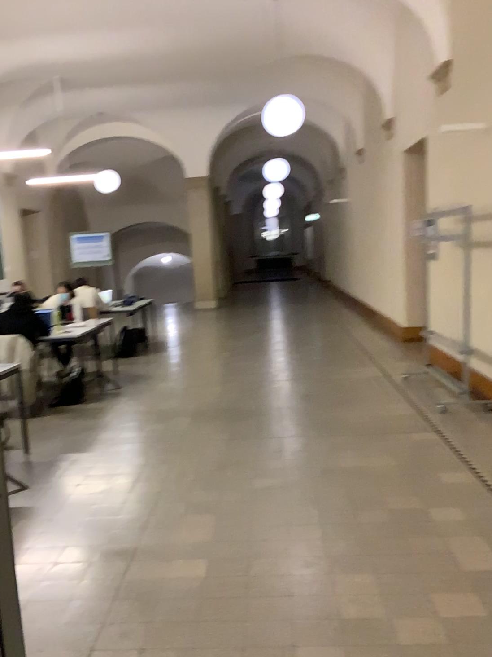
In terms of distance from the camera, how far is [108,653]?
8.85 ft

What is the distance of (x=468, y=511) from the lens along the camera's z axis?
3.98 metres

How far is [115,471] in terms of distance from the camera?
492cm

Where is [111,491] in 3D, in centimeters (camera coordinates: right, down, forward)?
(-87, 105, 456)

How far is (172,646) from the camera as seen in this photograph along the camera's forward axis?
8.98ft

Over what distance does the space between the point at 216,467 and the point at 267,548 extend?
1.33 m

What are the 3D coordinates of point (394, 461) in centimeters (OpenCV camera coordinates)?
(101, 90, 486)

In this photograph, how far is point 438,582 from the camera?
3.20m

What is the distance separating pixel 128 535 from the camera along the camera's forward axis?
386cm

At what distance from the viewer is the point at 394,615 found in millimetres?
2923

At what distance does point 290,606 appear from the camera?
3.03 meters

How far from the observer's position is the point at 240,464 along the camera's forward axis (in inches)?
194

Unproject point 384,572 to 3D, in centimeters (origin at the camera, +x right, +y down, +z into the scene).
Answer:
(65, 114, 331)
